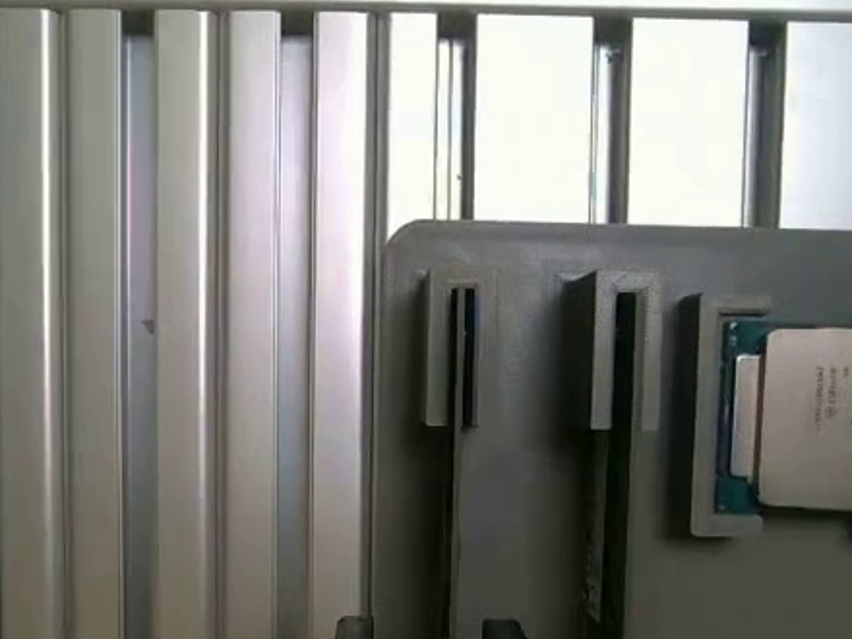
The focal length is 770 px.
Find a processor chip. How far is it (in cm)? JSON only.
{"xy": [841, 386], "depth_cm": 17.5}
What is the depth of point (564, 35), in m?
0.192
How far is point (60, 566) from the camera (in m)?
0.198
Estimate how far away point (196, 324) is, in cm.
19.5
